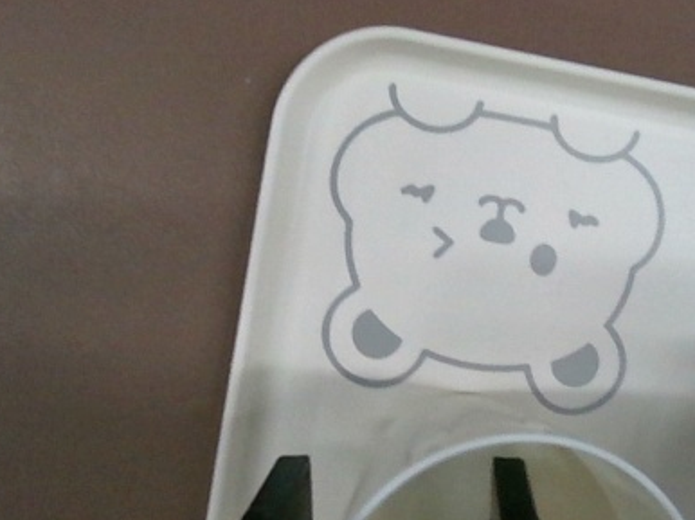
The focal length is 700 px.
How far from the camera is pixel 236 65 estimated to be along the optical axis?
0.212m

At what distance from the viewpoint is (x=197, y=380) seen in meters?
0.214

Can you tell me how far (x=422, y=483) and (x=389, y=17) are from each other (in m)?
0.140

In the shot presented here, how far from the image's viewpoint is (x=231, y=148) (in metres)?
0.213

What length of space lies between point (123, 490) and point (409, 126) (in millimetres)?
136

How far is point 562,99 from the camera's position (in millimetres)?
206

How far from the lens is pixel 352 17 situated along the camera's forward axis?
21.1cm

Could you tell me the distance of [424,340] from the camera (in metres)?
0.209

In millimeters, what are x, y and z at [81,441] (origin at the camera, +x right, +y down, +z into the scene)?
(-77, 53, 215)

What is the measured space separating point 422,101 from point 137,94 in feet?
0.273

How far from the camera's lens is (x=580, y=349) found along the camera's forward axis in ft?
0.682

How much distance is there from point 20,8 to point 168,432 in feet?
0.427

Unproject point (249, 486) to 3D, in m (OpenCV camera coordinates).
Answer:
(-0.028, 0.067, 0.211)

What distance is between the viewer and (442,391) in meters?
0.209

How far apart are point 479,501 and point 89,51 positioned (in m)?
0.175

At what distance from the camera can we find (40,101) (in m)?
0.214

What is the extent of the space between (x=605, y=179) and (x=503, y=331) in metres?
0.057

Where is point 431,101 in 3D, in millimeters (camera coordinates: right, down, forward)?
(25, -47, 207)
